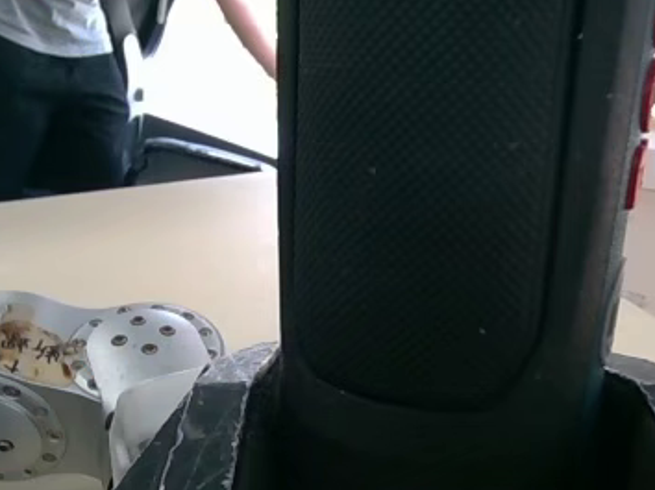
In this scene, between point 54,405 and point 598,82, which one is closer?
point 598,82

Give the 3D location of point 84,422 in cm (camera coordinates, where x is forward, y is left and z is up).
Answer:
(24.7, 8.1, -6.0)

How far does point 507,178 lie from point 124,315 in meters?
0.231

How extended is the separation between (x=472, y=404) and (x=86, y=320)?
0.759 feet

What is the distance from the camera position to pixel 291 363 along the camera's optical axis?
0.234ft

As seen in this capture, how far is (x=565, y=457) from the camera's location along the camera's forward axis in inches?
2.70

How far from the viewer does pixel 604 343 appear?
6.9cm

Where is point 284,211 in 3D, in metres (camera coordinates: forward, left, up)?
(0.069, 0.004, 0.003)

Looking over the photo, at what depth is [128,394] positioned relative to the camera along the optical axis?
0.738 feet

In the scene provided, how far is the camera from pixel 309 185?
0.215ft

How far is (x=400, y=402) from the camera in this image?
2.57 inches

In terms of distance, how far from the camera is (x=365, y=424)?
0.067 metres

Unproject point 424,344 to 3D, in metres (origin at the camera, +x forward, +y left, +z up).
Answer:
(0.063, -0.009, -0.009)

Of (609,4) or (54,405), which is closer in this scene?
(609,4)

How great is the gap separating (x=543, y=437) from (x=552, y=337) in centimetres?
1.0

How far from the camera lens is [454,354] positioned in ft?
0.207

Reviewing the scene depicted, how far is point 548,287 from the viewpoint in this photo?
0.062 metres
